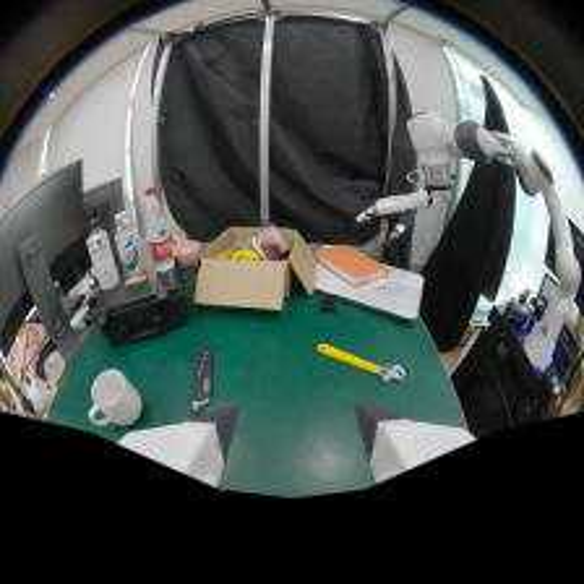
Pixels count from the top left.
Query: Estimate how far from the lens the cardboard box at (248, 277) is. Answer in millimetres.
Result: 567 mm.
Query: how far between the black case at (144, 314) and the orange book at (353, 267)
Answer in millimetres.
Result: 614 mm.
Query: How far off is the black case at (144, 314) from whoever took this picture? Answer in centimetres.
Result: 45.4 cm.
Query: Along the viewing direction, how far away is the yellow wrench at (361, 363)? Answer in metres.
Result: 0.444 m.
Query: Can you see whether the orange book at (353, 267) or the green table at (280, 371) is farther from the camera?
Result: The orange book.
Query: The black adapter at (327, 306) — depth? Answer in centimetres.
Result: 59.9 cm.
